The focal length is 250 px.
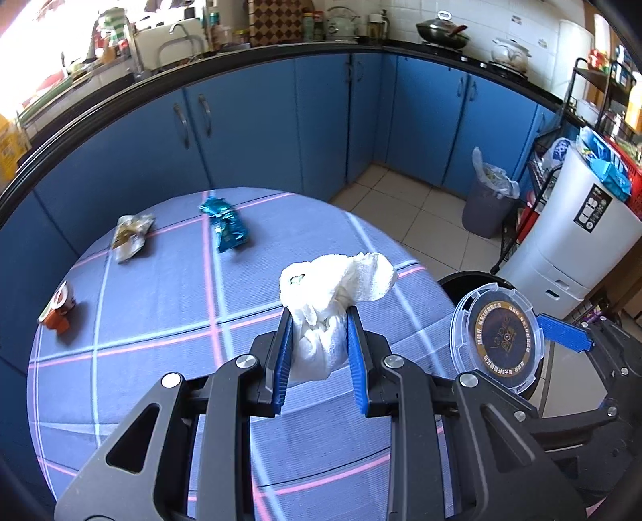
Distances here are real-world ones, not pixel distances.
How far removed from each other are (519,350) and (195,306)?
0.278 metres

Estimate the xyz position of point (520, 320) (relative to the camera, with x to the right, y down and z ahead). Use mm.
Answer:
(147, 47, 133)

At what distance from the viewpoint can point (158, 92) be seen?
0.333 metres

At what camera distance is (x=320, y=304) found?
10.6cm

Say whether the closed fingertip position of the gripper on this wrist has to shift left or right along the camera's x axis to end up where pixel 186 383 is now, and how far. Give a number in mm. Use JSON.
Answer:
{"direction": "left", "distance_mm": 43}

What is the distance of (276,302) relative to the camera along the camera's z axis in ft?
0.723

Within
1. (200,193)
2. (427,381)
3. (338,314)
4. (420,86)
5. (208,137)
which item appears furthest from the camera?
(420,86)

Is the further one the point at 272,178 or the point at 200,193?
the point at 272,178

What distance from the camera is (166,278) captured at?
237 millimetres

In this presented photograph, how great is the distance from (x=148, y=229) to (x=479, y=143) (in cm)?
138.8

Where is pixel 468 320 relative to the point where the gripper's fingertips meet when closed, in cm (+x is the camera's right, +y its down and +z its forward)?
(9.7, 0.7, 0.7)

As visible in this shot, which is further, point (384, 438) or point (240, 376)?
point (384, 438)

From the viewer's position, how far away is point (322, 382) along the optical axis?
0.175 m

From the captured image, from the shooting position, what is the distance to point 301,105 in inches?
28.10

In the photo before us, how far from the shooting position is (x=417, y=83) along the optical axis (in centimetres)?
96.3

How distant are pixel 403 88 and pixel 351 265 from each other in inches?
52.88

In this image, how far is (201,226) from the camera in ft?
0.938

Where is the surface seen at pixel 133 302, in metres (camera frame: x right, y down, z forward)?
(-0.210, 0.051, 0.216)

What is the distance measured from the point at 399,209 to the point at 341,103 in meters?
0.611

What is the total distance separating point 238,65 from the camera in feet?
1.480

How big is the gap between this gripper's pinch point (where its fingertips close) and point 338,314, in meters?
0.024

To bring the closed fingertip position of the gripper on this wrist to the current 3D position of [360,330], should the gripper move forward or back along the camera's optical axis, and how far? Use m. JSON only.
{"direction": "back", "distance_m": 0.034}

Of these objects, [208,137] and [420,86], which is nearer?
[208,137]

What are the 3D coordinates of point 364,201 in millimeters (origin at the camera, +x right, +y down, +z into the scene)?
(233, -294, 1264)

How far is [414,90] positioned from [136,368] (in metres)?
1.438

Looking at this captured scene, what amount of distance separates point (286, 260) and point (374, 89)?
1213mm

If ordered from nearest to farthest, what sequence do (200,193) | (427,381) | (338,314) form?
(427,381)
(338,314)
(200,193)
